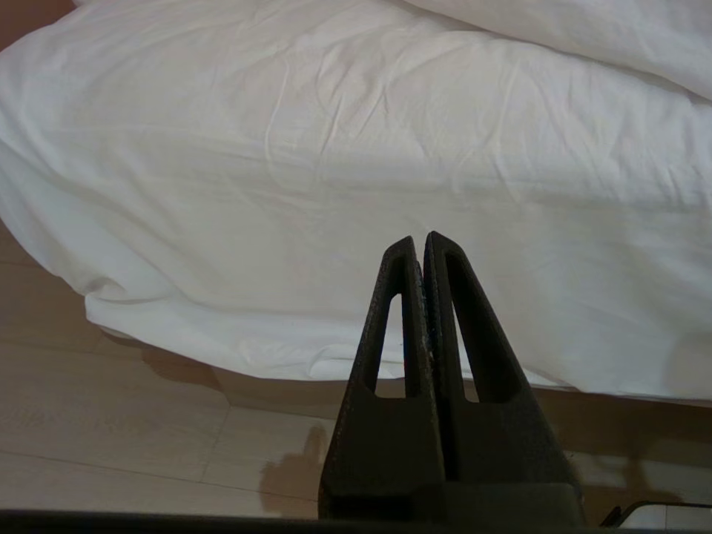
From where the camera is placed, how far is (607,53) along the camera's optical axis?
391 mm

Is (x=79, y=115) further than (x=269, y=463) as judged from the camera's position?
No

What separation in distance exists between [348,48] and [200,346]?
352 millimetres

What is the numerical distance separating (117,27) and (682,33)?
527 mm

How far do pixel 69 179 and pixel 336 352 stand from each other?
12.01 inches

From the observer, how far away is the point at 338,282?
1.580 feet

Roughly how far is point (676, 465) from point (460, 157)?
0.666m

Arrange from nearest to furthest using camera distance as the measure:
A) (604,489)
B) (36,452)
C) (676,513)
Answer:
(676,513) → (604,489) → (36,452)

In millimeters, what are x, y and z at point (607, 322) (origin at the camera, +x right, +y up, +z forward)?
(230, -51, 429)

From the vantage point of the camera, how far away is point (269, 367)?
0.526 meters

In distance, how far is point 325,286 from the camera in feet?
1.602

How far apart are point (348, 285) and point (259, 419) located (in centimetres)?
44.5

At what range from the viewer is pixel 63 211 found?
497 millimetres

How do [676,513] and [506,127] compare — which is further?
[676,513]

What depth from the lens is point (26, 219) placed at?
0.527 meters

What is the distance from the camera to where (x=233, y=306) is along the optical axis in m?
0.535

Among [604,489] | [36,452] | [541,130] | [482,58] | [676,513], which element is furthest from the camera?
[36,452]

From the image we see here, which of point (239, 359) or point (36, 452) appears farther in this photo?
point (36, 452)

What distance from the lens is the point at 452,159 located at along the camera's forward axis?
379 millimetres

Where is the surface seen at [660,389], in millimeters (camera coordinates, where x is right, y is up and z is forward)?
(297, -119, 453)

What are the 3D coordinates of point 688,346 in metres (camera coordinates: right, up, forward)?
(0.309, -0.074, 0.432)

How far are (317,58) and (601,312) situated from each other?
0.345 m

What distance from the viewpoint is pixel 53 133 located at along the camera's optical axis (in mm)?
460
